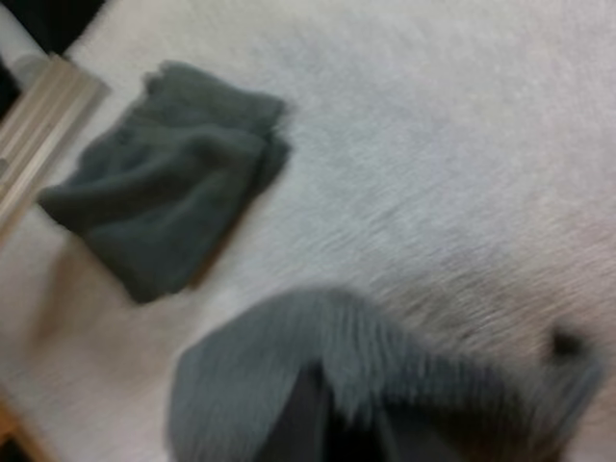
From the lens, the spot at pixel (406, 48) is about 35.6cm away.
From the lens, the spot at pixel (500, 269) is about 31.0cm away.
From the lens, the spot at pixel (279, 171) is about 38.2cm away.
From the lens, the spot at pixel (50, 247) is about 46.4cm away.
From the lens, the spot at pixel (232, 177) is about 37.2cm away.
